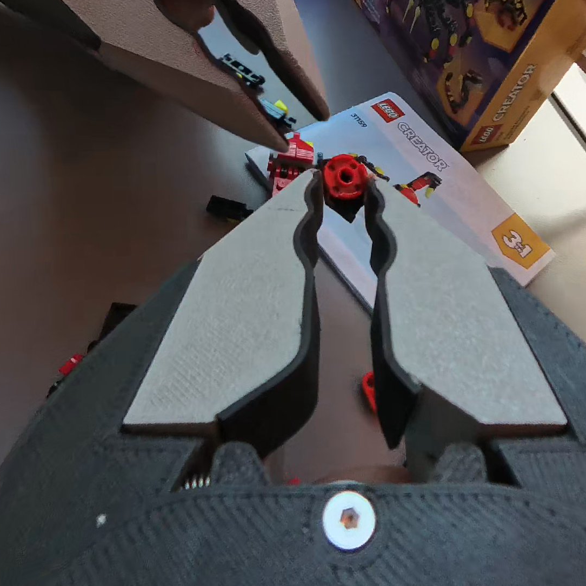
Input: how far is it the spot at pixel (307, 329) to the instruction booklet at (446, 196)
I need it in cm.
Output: 16.9cm
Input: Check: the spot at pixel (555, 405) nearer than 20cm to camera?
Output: yep
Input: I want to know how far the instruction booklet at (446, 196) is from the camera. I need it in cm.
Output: 21.8cm
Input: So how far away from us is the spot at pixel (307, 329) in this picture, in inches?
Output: 3.2in
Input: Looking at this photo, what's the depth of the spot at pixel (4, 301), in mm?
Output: 177mm
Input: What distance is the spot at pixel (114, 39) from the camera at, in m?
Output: 0.128m
